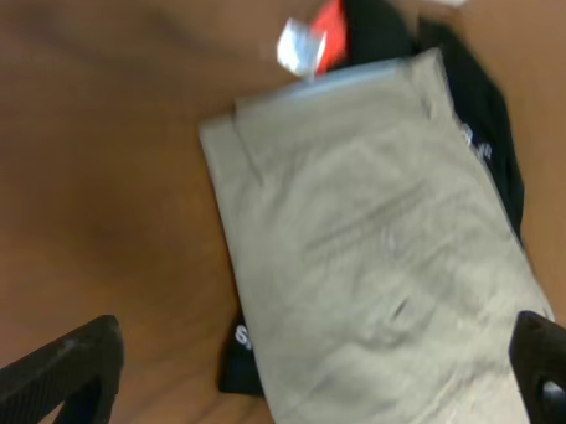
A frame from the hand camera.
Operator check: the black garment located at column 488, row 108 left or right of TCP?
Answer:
right
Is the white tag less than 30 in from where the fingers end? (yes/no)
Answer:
yes
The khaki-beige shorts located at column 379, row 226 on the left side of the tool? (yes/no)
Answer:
no
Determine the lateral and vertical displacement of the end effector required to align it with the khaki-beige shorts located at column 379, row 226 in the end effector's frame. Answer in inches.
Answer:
right 1.9 in, then down 3.0 in
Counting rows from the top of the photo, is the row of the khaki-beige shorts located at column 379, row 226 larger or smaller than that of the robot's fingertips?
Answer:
smaller
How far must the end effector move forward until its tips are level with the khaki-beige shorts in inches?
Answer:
7.9 in
